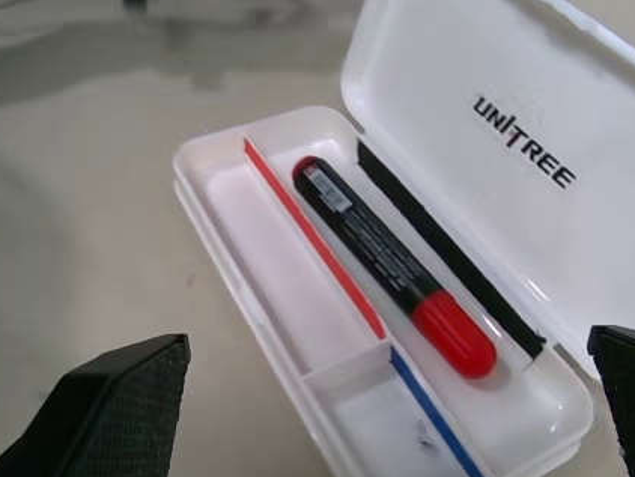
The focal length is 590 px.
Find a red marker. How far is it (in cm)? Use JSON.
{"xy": [437, 315], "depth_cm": 21.1}
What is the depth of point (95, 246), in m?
0.25
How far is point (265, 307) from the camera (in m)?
0.22
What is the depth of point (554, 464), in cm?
19.3
